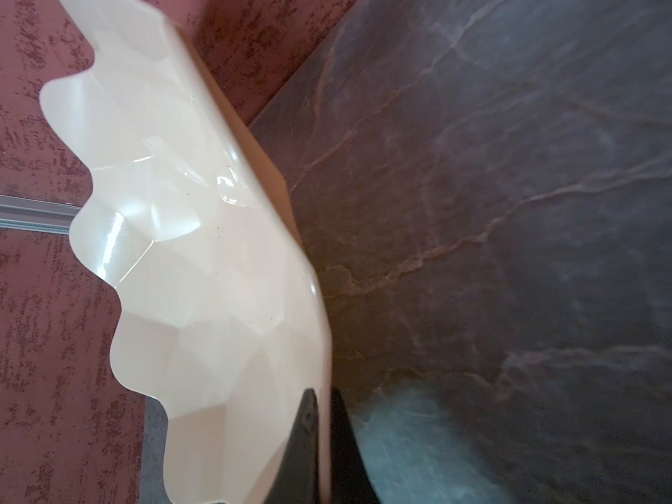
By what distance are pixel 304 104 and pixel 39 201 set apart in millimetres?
431

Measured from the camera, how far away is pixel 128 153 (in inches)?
6.47

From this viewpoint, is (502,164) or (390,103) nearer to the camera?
(502,164)

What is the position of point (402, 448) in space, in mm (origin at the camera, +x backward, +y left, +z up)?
(-113, -25, -71)

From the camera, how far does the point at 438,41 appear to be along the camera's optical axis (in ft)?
0.38

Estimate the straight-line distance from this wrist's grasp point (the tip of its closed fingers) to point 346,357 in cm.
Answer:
4.3

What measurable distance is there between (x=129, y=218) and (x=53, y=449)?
1.353 feet

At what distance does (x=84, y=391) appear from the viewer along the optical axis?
41.0cm

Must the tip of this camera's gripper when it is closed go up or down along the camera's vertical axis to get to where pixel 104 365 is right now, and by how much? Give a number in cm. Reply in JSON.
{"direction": "down", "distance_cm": 12.2}

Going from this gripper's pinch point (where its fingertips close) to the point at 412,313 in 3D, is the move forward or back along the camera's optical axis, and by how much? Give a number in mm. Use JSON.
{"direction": "forward", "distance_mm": 19}

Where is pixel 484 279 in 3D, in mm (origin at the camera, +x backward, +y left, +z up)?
(-97, -48, -8)

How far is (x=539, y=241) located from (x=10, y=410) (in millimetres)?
599

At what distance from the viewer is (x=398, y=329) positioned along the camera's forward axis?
0.12 metres

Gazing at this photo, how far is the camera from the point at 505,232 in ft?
0.31

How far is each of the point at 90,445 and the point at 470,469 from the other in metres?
0.55

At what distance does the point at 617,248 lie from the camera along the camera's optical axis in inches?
2.99

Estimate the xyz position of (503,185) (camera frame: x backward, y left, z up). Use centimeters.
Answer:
(-9.5, -5.4, 2.0)

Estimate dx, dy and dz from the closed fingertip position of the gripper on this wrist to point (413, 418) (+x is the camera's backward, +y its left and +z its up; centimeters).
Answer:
(-1.5, -3.6, -1.0)

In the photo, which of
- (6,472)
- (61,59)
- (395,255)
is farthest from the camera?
(6,472)

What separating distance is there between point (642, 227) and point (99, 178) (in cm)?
25.6

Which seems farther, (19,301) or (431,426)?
(19,301)

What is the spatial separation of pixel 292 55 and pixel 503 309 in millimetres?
197

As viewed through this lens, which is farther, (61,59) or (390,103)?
(61,59)

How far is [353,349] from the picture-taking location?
134 millimetres

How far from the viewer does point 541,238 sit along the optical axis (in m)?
0.09

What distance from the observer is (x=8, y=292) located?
37.3 cm

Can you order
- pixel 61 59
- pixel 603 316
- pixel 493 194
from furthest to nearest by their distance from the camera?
pixel 61 59
pixel 493 194
pixel 603 316
